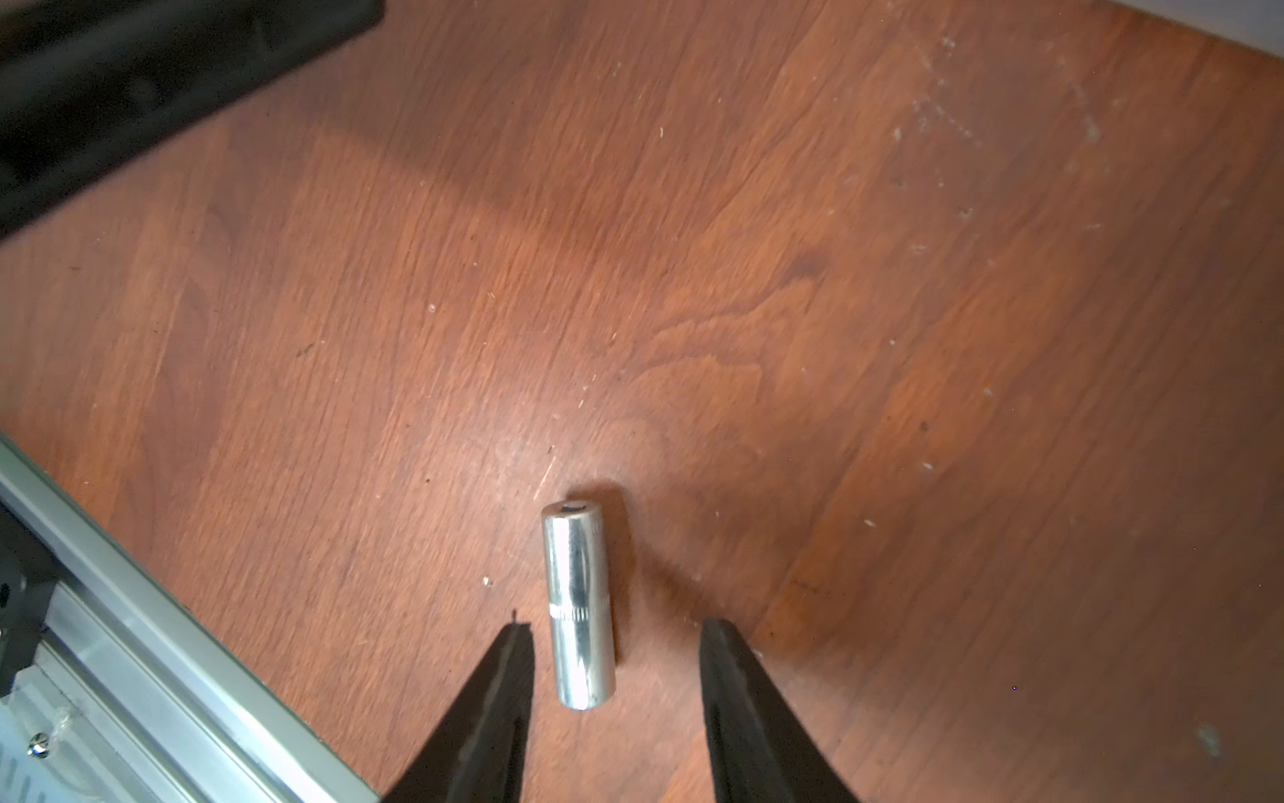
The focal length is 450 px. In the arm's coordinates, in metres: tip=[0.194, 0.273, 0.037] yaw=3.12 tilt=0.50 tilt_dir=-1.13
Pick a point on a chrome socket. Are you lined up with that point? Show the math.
Chrome socket: at (579, 604)
Spot straight below the gripper: (650, 586)
Offset right in the picture: about -0.017 m
Offset up in the picture: about -0.001 m
Picture right, in the arm's axes = (cos(yaw), sin(yaw)) = (cos(3.12), sin(3.12)) = (-1.000, 0.022)
Picture up, in the arm's axes = (-sin(yaw), cos(yaw)) = (-0.022, -1.000)
Move = offset right * picture right + offset up * picture up = -0.017 * (-1.000, 0.022) + (-0.001) * (-0.022, -1.000) = (0.017, 0.001) m
Target = tip + move = (0.194, 0.273) + (0.017, 0.001) = (0.211, 0.274) m
Distance to move = sqrt(0.017^2 + 0.001^2) = 0.017 m
Lined up (within 0.02 m)? 0.017 < 0.02, so yes
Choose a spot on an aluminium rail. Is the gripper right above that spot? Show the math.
Aluminium rail: at (139, 661)
Spot straight below the gripper: (650, 586)
Offset right in the picture: about -0.218 m
Offset up in the picture: about -0.057 m
Picture right, in the arm's axes = (cos(yaw), sin(yaw)) = (cos(3.12), sin(3.12)) = (-1.000, 0.022)
Picture up, in the arm's axes = (-sin(yaw), cos(yaw)) = (-0.022, -1.000)
Move = offset right * picture right + offset up * picture up = -0.218 * (-1.000, 0.022) + (-0.057) * (-0.022, -1.000) = (0.219, 0.052) m
Target = tip + move = (0.194, 0.273) + (0.219, 0.052) = (0.413, 0.325) m
Distance to move = sqrt(0.219^2 + 0.052^2) = 0.225 m
Lined up (within 0.02 m)? 0.225 >= 0.02, so no
